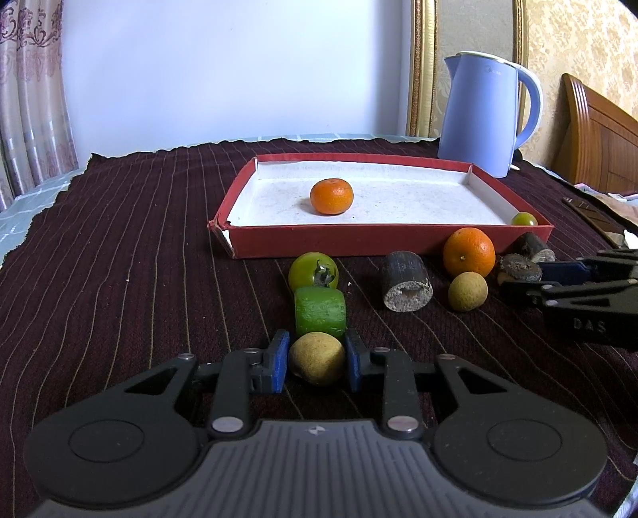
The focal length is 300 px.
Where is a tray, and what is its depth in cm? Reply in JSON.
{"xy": [408, 204], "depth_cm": 33.1}
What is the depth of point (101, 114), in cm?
76.7
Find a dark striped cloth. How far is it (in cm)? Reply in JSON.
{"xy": [118, 281], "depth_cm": 21.0}
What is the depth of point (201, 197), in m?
0.350
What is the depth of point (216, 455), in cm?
4.9
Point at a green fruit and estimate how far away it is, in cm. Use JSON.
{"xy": [313, 268], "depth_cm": 18.5}
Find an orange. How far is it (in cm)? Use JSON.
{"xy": [331, 195], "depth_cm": 28.9}
